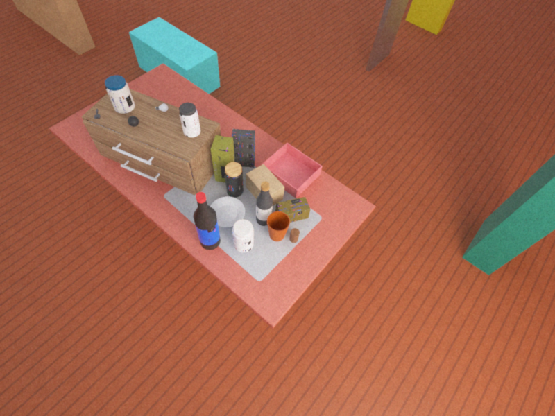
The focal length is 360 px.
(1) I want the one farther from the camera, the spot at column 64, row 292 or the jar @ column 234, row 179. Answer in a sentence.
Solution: The spot at column 64, row 292 lies farther out.
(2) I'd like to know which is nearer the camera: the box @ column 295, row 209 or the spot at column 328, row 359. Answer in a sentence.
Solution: The box @ column 295, row 209 is closer to the camera.
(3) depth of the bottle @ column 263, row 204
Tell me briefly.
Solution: 1.29 metres.
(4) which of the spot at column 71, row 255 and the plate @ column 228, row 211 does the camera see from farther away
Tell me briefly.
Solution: The spot at column 71, row 255, I'd say.
